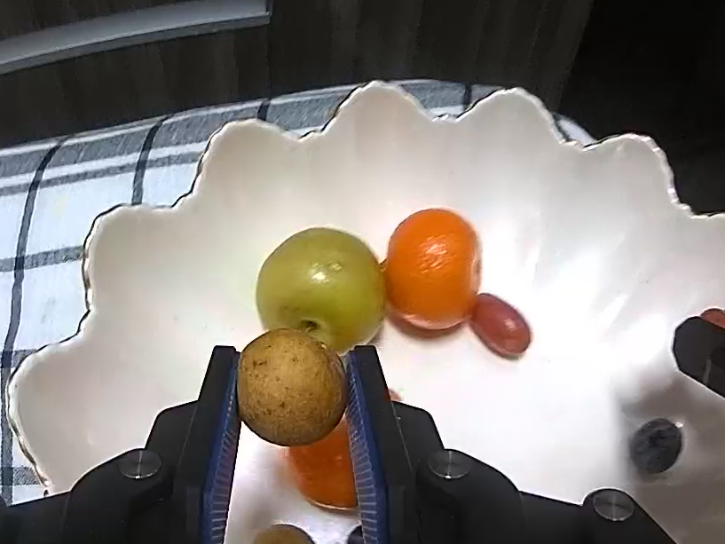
Straight-line distance, the blueberry at pixel (656,443) to the small tan fruit at pixel (291,374): 6 in.
Between the small tan fruit at pixel (291,374) and the green fruit at pixel (321,283), the one more in the foreground is the small tan fruit.
Looking through the camera, the blueberry at pixel (656,443) is about 6 in away.
